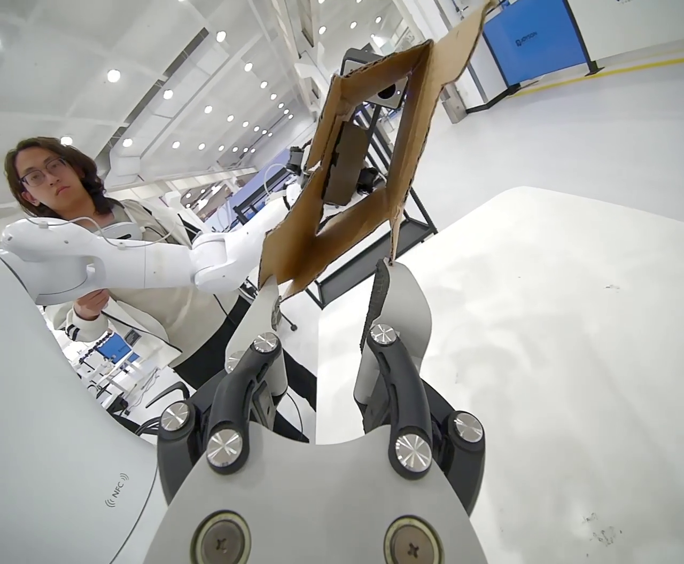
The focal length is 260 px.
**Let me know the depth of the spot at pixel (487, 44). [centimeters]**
293.9 cm.

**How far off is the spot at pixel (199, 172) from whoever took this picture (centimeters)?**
572.0 cm.

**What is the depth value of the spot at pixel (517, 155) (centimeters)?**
194.5 cm.

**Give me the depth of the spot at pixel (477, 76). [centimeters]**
310.1 cm.

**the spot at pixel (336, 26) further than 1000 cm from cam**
No.

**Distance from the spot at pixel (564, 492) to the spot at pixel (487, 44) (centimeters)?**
459.4 cm.

